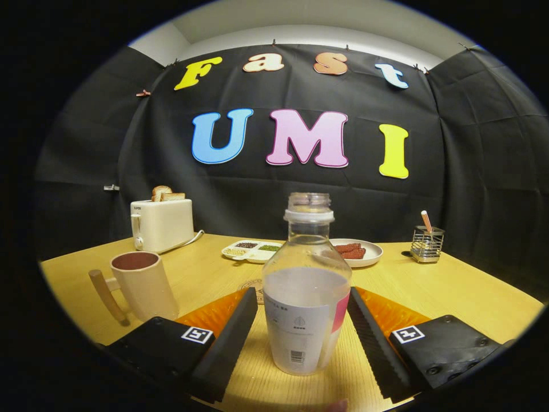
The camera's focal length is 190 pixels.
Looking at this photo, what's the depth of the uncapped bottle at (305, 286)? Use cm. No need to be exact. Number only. 10
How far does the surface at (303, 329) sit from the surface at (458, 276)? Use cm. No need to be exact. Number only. 41
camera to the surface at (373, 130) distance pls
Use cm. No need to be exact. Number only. 67
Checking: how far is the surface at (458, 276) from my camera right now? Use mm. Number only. 229
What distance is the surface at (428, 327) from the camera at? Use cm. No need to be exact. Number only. 5
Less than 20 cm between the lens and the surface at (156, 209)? no
